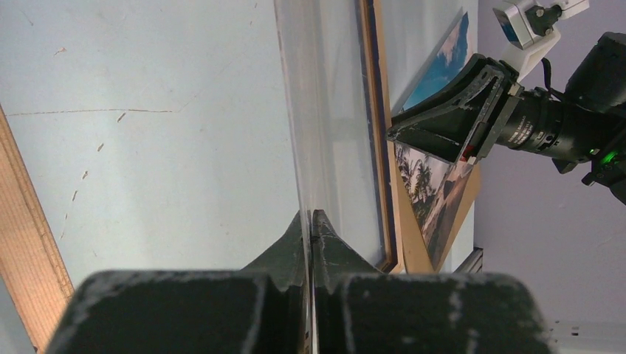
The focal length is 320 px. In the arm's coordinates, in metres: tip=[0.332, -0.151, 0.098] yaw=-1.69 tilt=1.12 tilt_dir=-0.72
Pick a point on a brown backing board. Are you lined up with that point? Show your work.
Brown backing board: pixel (33, 272)
Spot straight below the gripper: (206, 203)
Offset right in the picture ≈ -0.089 m
Offset up in the picture ≈ -0.023 m
Picture right, in the arm's axes = (cos(yaw), sin(yaw)) = (cos(-1.69), sin(-1.69)) = (-0.119, -0.993)
Picture up, in the arm's axes = (-sin(yaw), cos(yaw)) = (0.993, -0.119)
Move = offset right × picture right + offset up × picture up = -0.089 × (-0.119, -0.993) + (-0.023) × (0.993, -0.119) = (-0.012, 0.091) m
Target = tip + move = (0.332, -0.151) + (-0.012, 0.091) = (0.320, -0.060) m
Distance to move = √((-0.012)² + 0.091²) = 0.092 m
Lined up (within 0.02 m)? 0.092 ≥ 0.02, so no
